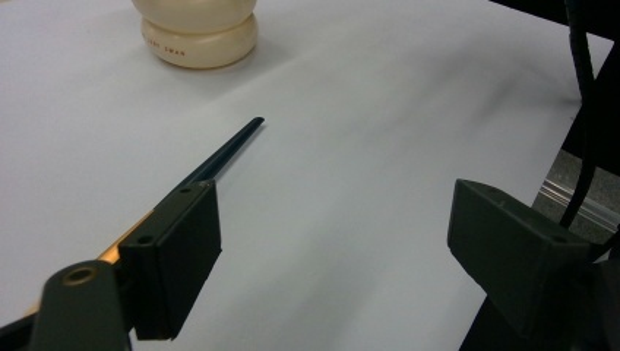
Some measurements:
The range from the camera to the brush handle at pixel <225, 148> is 8.5in.
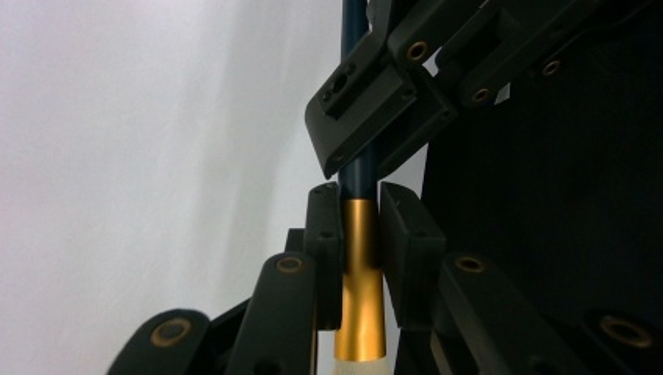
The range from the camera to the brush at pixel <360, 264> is 3.5in.
